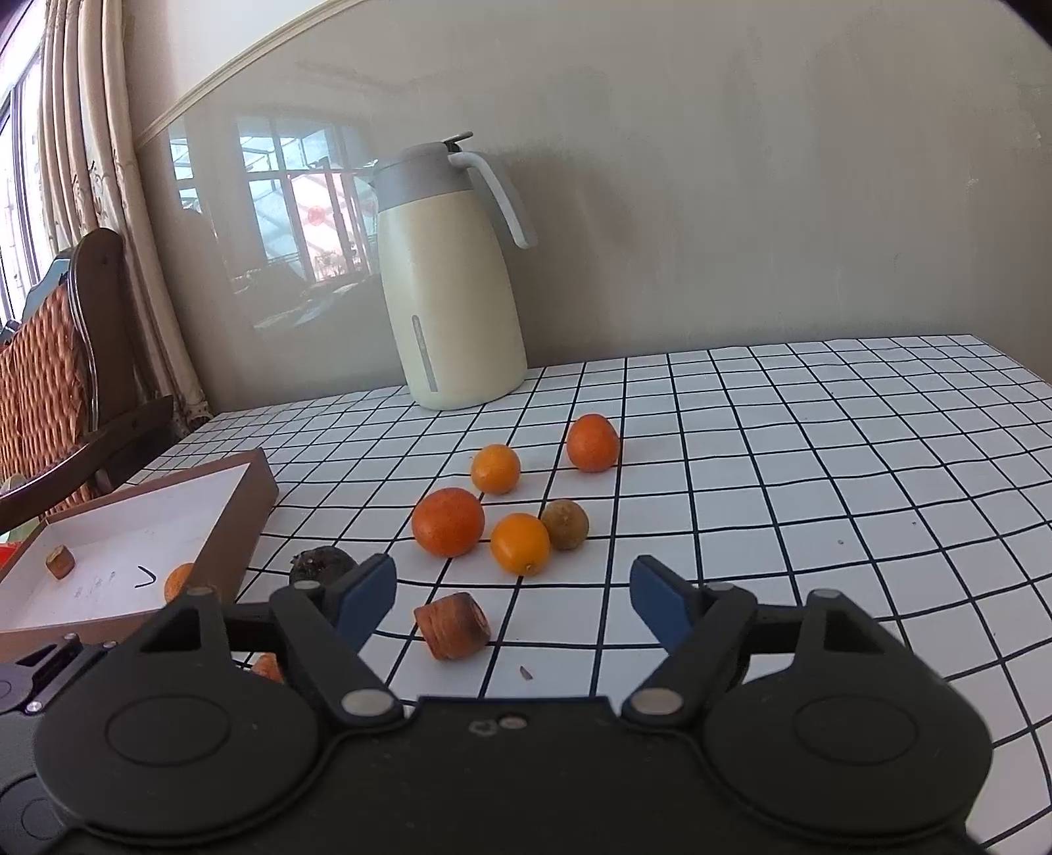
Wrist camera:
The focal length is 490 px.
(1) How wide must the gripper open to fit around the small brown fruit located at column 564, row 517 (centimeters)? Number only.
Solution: 2.2
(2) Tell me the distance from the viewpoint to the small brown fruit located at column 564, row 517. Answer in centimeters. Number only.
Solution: 25.7
